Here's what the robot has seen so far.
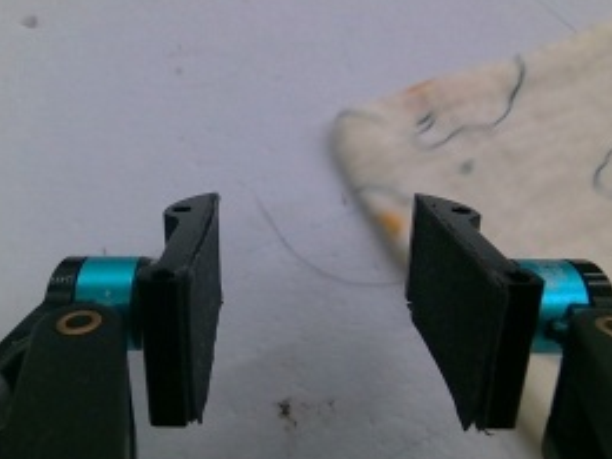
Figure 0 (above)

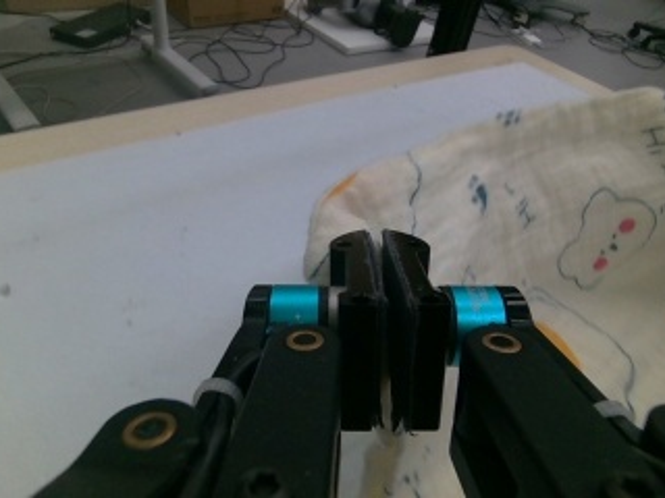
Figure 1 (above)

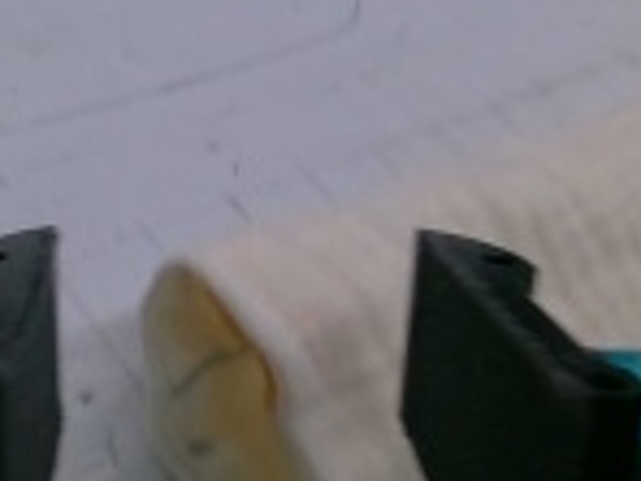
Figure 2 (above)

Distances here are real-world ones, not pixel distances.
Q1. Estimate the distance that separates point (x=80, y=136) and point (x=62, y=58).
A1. 24 millimeters

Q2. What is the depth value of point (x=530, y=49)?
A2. 257 millimeters

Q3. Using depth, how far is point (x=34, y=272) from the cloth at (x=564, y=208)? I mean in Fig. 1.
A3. 254 millimeters

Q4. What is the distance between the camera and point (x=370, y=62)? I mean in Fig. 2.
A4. 228 millimeters

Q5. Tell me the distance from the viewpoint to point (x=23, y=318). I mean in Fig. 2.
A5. 79 millimeters

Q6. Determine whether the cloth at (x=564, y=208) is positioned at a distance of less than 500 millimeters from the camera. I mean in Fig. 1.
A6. yes

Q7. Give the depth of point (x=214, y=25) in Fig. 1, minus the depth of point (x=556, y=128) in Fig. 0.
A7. 1939 millimeters

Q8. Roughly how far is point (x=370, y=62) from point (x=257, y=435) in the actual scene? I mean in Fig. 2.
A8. 122 millimeters

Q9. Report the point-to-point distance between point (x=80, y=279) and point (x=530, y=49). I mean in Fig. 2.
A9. 149 millimeters

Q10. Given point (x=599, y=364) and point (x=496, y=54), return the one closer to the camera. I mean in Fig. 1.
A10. point (x=599, y=364)

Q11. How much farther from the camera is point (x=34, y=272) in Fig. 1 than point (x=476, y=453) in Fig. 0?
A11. 93 millimeters

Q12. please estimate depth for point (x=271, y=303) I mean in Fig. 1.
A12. 84 millimeters

